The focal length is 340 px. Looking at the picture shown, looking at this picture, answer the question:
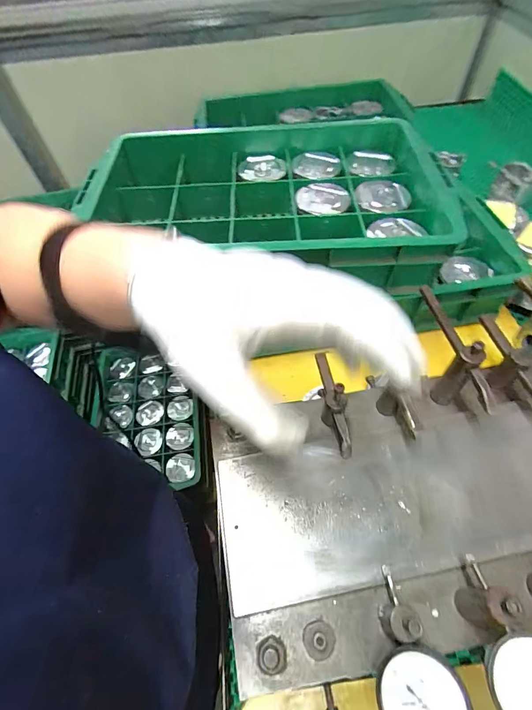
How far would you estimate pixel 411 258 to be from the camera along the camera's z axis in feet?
1.452

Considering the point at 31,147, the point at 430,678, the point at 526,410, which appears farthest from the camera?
the point at 31,147

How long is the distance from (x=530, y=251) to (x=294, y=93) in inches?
26.96

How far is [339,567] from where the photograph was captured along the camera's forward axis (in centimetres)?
27.8

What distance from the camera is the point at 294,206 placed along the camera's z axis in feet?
1.759

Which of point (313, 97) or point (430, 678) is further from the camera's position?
point (313, 97)

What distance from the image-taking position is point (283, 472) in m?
0.323

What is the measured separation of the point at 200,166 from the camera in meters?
0.635

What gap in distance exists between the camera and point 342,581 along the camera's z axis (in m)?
0.272

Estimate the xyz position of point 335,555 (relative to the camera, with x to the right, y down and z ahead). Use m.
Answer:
(0.057, 0.164, 0.282)

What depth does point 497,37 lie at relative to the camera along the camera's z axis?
101.6 cm

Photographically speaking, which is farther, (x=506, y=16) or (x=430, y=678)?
(x=506, y=16)

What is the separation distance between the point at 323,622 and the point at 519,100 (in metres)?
1.345

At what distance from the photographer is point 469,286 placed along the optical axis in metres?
0.501

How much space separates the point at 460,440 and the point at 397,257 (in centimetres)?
23.3

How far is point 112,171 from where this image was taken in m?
0.652

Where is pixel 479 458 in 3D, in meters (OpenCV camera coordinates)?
(0.201, 0.097, 0.324)

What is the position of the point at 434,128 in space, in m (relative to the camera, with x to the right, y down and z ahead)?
(0.494, -0.662, 1.008)

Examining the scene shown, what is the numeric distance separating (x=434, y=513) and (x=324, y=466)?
0.099 m

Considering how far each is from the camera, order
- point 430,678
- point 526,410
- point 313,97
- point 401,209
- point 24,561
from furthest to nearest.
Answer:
point 313,97 → point 401,209 → point 526,410 → point 430,678 → point 24,561

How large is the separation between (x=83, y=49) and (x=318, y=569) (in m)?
1.666

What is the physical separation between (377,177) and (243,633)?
623mm

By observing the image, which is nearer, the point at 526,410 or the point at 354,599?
the point at 354,599
